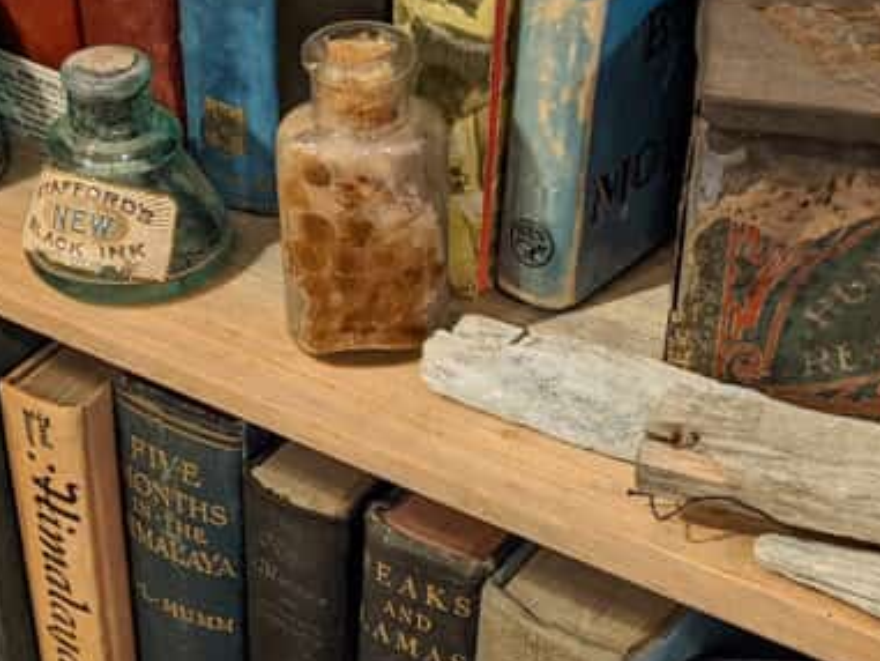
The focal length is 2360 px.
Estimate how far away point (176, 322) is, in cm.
83.0
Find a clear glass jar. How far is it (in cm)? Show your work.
Position in the image: (363, 195)
Endpoints: (361, 19), (366, 350)
Size in pixels = √((366 − 361)² + (350 − 19)²) = 331 px
Real size ≈ 10.7 cm
Distance = focal length × real size ÷ size in pixels = 2360 × 10.7 ÷ 331 = 76.3 cm
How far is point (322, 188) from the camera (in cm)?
76.6
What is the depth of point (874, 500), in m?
0.71
